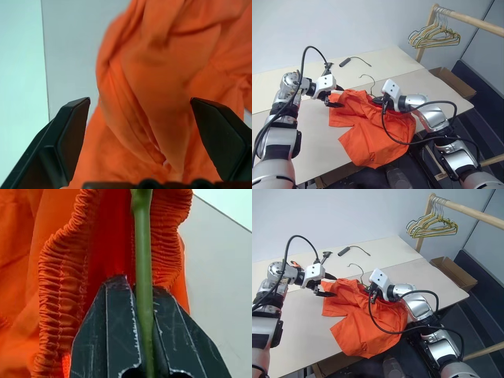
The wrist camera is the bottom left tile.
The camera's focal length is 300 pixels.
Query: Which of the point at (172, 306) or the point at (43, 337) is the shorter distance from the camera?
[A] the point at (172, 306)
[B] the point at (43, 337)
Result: A
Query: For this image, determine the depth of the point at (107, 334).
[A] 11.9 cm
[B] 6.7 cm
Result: B
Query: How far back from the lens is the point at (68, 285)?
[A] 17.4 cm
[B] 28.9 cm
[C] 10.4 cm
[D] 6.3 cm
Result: C
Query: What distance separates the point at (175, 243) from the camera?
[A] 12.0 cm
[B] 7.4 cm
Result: A
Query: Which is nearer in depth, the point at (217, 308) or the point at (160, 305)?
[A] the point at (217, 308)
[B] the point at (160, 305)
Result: B
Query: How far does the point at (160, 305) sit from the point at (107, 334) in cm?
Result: 1.6 cm
